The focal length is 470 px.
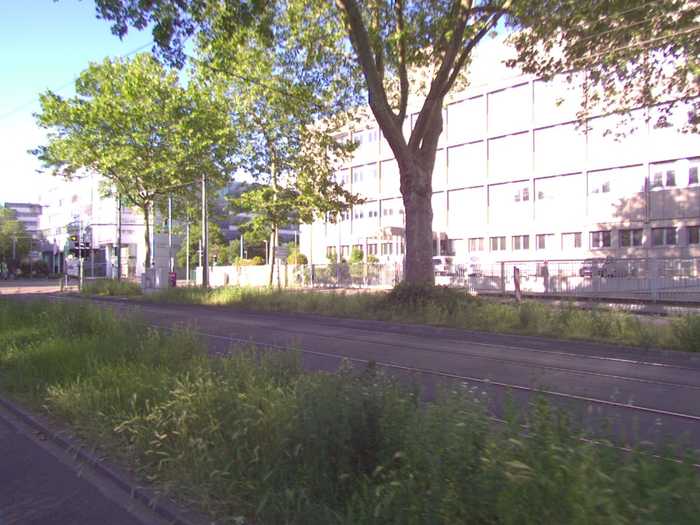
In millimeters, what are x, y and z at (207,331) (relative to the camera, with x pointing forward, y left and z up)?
(12462, 3758, -1765)

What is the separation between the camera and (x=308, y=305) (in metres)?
15.8

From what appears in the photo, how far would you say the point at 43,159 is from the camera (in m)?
27.7

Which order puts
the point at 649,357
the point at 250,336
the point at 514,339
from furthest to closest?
the point at 250,336 > the point at 514,339 > the point at 649,357

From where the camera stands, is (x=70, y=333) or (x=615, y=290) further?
(x=615, y=290)

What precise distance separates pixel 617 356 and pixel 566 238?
38841 mm

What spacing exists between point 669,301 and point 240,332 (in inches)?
721

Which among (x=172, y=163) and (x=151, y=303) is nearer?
(x=151, y=303)

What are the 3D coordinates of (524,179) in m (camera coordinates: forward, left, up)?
(46.24, -16.93, 7.83)

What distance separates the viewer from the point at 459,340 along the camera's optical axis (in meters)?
10.6

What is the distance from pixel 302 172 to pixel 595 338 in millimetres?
14612

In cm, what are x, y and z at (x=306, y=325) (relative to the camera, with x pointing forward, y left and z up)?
(1375, 127, -178)

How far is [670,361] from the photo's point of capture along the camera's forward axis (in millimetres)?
8042

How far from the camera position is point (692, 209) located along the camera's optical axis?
37.4 m

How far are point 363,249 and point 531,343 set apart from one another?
165 feet

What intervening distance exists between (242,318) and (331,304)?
12.5ft

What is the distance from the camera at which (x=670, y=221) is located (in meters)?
38.3

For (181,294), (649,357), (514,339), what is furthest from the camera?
(181,294)

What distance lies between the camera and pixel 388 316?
518 inches

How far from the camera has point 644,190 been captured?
129 ft

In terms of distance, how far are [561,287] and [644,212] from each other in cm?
1654

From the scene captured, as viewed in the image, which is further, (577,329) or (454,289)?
(454,289)

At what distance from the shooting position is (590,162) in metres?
42.3
